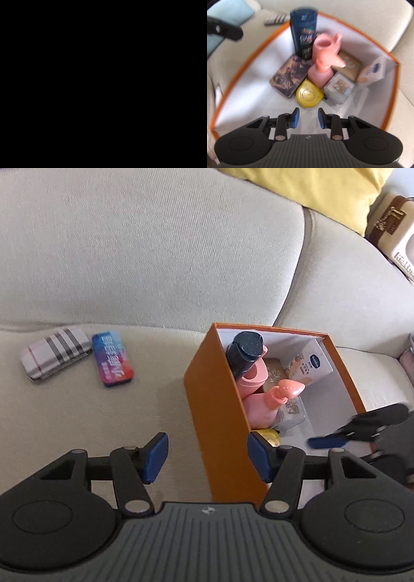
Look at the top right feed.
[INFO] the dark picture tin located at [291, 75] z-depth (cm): 22
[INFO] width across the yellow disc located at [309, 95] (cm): 6
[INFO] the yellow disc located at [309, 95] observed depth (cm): 21
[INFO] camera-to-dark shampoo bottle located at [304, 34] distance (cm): 17
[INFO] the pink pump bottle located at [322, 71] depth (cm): 18
